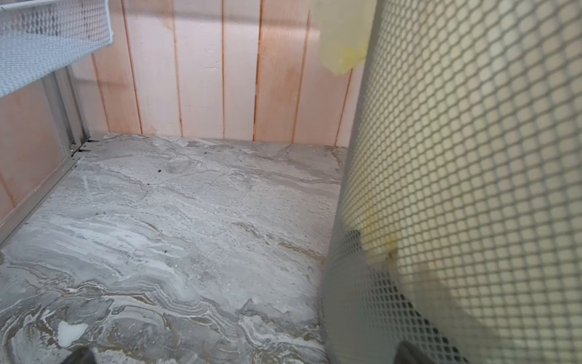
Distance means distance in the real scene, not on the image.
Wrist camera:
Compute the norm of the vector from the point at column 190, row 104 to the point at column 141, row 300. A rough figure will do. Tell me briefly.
About 0.31 m apart.
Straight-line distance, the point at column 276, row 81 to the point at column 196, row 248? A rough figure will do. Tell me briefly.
Straight line: 0.27 m.
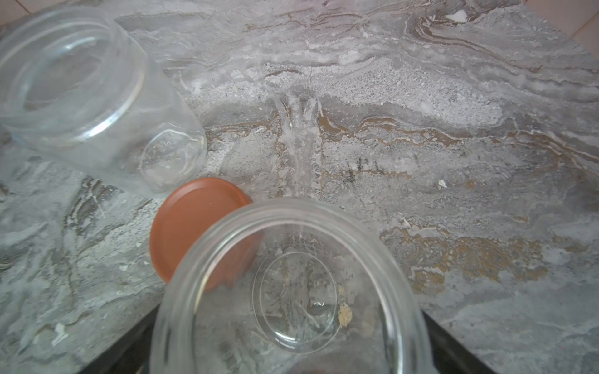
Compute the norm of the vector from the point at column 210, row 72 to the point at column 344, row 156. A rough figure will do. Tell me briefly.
About 0.18 m apart.
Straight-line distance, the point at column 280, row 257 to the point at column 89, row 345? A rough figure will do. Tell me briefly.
Straight line: 0.16 m.
